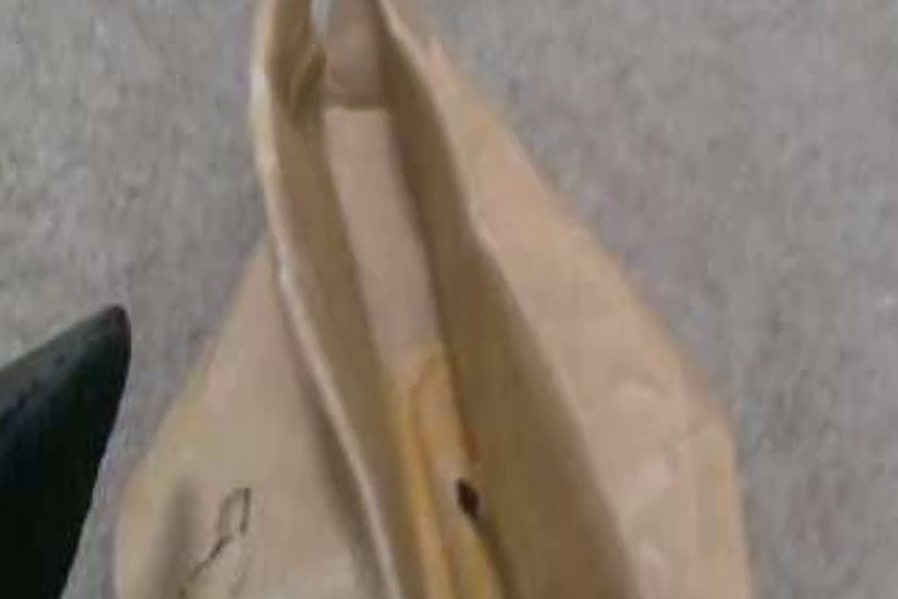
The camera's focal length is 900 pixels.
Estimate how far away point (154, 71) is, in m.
0.185
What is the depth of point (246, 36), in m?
0.193
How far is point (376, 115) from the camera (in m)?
0.170
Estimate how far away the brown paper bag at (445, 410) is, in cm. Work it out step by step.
Real span ≈ 9.2 cm
Edge pixels: (162, 432), (705, 390)
Span in the image = √((705 − 162)² + (432 − 390)²) = 545 px
Distance from the camera = focal length × real span ÷ span in the image = 900 × 9.2 ÷ 545 = 15.2 cm
